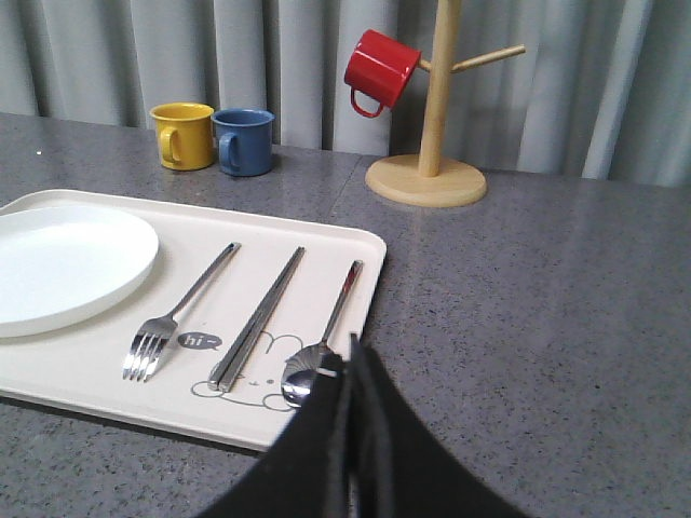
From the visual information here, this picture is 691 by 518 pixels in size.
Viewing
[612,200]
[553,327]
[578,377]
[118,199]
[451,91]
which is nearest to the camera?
[578,377]

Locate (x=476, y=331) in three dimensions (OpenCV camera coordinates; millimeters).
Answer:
(102, 64, 403)

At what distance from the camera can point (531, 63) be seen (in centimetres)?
67.0

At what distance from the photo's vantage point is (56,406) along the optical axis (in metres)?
0.32

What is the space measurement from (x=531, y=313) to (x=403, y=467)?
384mm

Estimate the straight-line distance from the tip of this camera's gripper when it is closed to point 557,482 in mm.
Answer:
230

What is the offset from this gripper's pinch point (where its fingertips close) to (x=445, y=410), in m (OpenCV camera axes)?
(0.061, 0.070, 0.216)

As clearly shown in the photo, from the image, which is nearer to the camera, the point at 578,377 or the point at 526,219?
the point at 578,377

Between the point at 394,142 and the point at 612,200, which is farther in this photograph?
the point at 394,142

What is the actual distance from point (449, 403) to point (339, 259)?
0.604 ft

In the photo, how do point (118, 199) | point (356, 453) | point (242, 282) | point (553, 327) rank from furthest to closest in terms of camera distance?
point (118, 199), point (242, 282), point (553, 327), point (356, 453)

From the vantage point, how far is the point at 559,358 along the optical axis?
1.248 feet

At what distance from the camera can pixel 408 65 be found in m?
0.58

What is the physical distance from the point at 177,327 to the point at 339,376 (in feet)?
1.04

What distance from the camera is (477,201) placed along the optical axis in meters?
0.62

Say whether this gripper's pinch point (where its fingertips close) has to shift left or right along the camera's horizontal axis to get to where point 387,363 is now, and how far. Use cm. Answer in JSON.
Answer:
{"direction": "right", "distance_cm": 2.8}

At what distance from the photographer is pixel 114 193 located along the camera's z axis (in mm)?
589

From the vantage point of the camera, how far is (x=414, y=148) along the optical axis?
0.75m

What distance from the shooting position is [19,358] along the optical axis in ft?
1.16

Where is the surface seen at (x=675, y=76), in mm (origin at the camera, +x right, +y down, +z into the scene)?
(400, -205, 643)

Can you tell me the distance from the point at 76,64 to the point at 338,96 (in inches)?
15.41

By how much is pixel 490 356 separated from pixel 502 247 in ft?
0.56

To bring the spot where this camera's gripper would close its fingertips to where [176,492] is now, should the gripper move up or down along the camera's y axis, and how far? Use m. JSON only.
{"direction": "down", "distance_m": 0.095}

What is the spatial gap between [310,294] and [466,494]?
373mm

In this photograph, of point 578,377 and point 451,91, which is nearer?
point 578,377

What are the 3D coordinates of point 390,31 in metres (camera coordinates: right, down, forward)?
(0.061, -0.272, 0.676)

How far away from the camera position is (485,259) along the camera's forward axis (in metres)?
0.50
